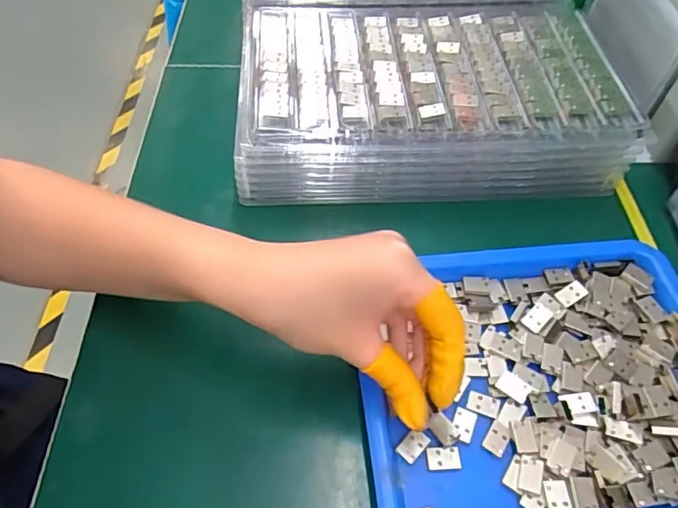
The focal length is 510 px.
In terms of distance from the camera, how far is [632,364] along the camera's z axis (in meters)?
0.311

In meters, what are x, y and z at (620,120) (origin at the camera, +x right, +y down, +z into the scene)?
(0.211, -0.100, 0.383)

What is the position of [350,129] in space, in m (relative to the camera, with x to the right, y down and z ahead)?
(0.008, -0.088, 0.358)

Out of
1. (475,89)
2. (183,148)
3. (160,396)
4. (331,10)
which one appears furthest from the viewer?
(183,148)

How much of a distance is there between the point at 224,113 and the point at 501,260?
0.326 meters

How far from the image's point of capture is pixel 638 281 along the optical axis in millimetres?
340

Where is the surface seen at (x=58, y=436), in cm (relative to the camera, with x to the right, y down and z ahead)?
(-15.7, 10.2, 28.6)

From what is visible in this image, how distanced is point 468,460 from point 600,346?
0.359ft

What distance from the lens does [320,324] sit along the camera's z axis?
242 mm

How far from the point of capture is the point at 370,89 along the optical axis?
1.264 ft

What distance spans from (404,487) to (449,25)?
13.95 inches

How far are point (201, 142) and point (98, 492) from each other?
358mm

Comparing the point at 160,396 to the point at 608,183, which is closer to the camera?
the point at 160,396

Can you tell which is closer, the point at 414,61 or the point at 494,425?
the point at 494,425

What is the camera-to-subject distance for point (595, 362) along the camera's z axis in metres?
0.313

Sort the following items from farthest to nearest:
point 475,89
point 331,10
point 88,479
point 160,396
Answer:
1. point 331,10
2. point 475,89
3. point 160,396
4. point 88,479

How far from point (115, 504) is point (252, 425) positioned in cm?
8.3

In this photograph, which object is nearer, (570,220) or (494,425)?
(494,425)

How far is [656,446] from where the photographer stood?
28.2cm

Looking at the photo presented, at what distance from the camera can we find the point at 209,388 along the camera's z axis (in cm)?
33.1

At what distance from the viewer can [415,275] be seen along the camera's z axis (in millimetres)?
237

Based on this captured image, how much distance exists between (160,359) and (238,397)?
0.190ft

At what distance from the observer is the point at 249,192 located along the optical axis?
387 mm
